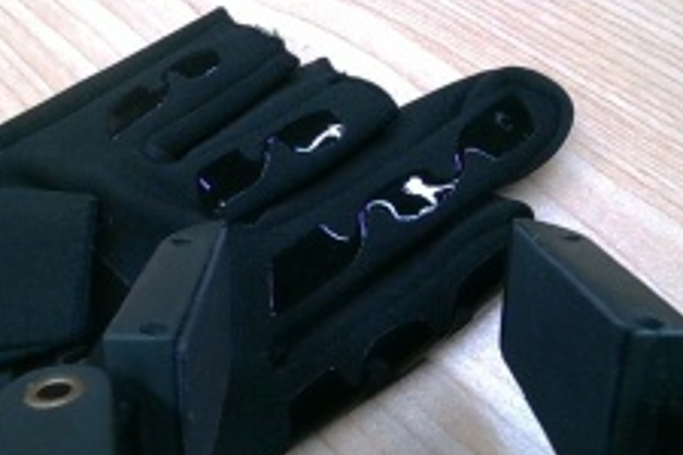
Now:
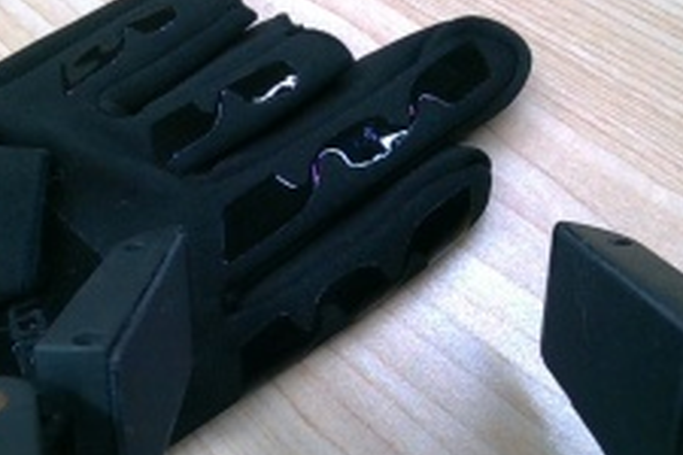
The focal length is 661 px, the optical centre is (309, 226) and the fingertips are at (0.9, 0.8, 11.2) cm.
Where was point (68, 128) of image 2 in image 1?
[114, 174]
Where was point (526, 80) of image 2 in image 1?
[569, 132]
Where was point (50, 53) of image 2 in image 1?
[93, 95]
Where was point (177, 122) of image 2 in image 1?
[224, 170]
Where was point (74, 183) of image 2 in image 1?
[122, 231]
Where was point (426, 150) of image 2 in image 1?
[472, 203]
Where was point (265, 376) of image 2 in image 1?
[312, 429]
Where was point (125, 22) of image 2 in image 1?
[168, 65]
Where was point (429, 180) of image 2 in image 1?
[475, 234]
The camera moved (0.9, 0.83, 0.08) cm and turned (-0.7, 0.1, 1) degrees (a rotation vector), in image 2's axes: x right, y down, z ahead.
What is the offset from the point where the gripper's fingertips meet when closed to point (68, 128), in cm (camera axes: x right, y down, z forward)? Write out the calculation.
Match in image 1: (114, 174)
Lens distortion: small
Corrected for the turn = (114, 174) rotated by (0.7, -0.1, -1) degrees = (112, 169)
Disparity in x = 112 - 68 = 44 px
Pixels from centre = 112 - 309 = -197 px
Depth = (focal length * move right - pixels from centre * move ahead) / disparity = (661 * 0.9 - (-197) * 0.08) / 44 = (594.9 - (-15.76)) / 44 = 610.66 / 44 = 13.9 cm
Right of the camera = (x - centre x) * depth / focal length = (68 - 309) * 13.9 / 661 = -5.1 cm
Down from the camera = (y - centre y) * depth / focal length = (128 - 226) * 13.9 / 661 = -2.1 cm
Offset = (right, down, depth) - fingertips = (-5.1, -2.1, 13.9) - (0.9, 0.8, 11.2) = (-6.0, -2.9, 2.7) cm
Between the fingers? no
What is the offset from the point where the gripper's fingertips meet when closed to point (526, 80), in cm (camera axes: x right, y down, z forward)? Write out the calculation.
Match in image 1: (569, 132)
Lens distortion: small
Corrected for the turn = (569, 132) rotated by (0.7, -0.1, -1) degrees = (566, 119)
Disparity in x = 566 - 526 = 40 px
Pixels from centre = 566 - 309 = 257 px
Depth = (focal length * move right - pixels from centre * move ahead) / disparity = (661 * 0.9 - 257 * 0.08) / 40 = (594.9 - 20.56) / 40 = 574.34 / 40 = 14.4 cm
Right of the camera = (x - centre x) * depth / focal length = (526 - 309) * 14.4 / 661 = 4.7 cm
Down from the camera = (y - centre y) * depth / focal length = (80 - 226) * 14.4 / 661 = -3.2 cm
Offset = (right, down, depth) - fingertips = (4.7, -3.2, 14.4) - (0.9, 0.8, 11.2) = (3.8, -4.0, 3.2) cm
Between the fingers? no
